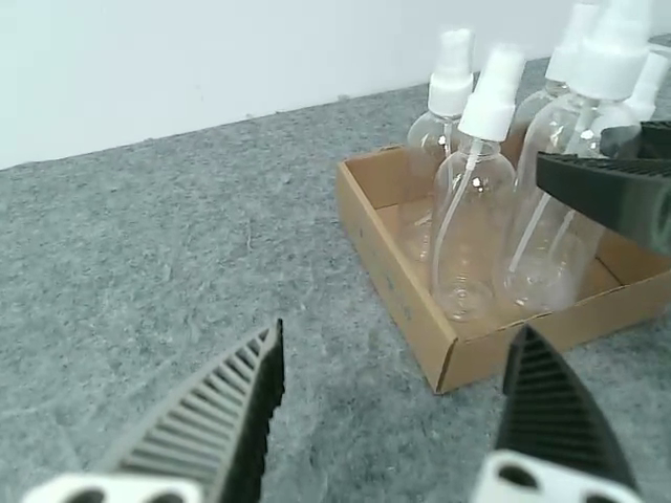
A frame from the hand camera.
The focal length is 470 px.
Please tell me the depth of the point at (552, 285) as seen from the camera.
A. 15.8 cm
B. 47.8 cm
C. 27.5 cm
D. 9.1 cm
C.
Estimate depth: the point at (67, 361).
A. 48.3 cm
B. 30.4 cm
B.
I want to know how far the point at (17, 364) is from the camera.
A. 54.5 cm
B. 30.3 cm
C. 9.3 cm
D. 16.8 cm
B.
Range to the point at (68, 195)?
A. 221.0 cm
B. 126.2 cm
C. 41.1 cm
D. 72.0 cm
C.
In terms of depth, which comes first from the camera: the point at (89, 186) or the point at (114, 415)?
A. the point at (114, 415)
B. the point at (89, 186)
A.
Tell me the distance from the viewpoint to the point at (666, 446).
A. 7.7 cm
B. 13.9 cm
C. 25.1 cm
C.
